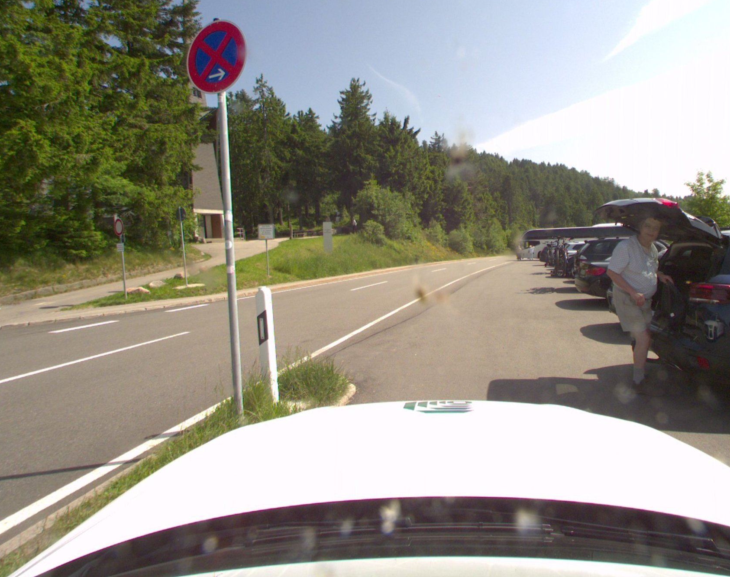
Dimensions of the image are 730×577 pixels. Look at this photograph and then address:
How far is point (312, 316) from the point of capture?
9944mm

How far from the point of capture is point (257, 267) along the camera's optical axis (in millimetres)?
24969

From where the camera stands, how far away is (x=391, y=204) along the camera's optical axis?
45.6 m

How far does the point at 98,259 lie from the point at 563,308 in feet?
69.2

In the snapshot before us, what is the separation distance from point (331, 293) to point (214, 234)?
33372 mm

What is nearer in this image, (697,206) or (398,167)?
(697,206)

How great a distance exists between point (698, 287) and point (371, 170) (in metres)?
54.0

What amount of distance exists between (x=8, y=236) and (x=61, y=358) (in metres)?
15.5

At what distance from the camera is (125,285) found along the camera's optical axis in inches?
794

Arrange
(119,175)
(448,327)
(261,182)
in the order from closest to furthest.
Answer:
1. (448,327)
2. (119,175)
3. (261,182)

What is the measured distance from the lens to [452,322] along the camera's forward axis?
26.3 feet

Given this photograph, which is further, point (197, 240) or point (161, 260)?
point (197, 240)

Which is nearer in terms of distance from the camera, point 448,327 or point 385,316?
point 448,327

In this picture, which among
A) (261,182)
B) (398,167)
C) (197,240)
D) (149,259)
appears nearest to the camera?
(149,259)

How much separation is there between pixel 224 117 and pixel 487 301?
8.51 metres

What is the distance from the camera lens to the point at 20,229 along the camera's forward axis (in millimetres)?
18003

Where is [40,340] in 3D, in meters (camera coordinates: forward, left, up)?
(9.19, 5.97, -0.90)

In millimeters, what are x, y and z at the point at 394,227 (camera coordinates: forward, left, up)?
(47706, -3664, 6959)

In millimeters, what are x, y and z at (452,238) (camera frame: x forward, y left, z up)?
(66564, -14537, 8074)

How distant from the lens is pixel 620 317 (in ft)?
13.1

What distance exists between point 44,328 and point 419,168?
46.6 meters

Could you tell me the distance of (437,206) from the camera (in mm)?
70783

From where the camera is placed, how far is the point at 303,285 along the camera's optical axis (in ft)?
67.3
